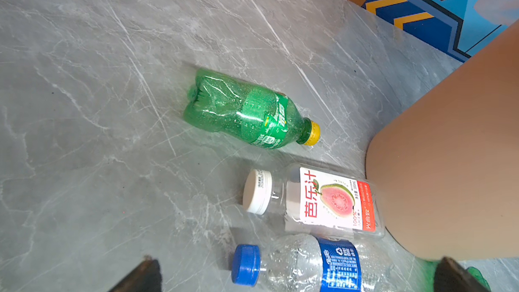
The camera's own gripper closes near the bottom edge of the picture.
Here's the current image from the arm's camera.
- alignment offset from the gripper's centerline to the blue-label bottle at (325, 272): right 2.6 centimeters, down 14.2 centimeters
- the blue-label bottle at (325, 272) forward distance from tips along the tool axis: 10.4 centimeters
